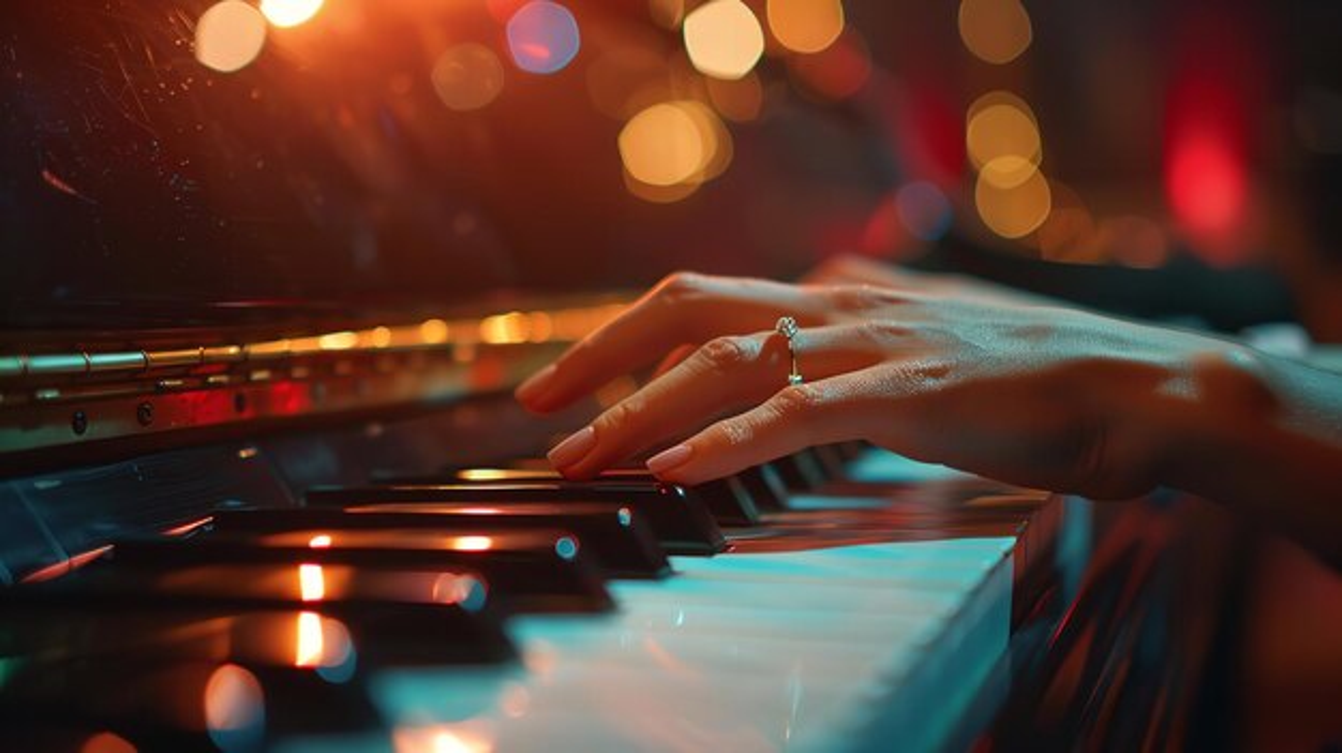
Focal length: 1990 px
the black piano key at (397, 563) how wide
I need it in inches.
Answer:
approximately 0.5 in
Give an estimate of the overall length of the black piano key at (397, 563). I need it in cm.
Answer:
approximately 9.0 cm
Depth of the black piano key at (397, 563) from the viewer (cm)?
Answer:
approximately 36.2 cm
